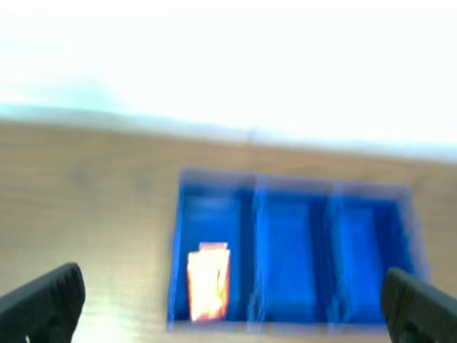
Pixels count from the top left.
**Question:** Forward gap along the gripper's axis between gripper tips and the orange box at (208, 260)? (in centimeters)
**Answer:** 21 centimeters

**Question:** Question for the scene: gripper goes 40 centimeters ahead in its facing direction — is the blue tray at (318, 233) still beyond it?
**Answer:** nope

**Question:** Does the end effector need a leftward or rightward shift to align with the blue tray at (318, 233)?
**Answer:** right

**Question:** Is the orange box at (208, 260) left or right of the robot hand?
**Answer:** left

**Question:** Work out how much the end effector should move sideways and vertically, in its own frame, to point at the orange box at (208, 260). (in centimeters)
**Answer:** left: 4 centimeters and down: 19 centimeters

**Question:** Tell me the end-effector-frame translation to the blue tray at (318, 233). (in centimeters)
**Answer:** right: 11 centimeters, down: 18 centimeters and forward: 26 centimeters

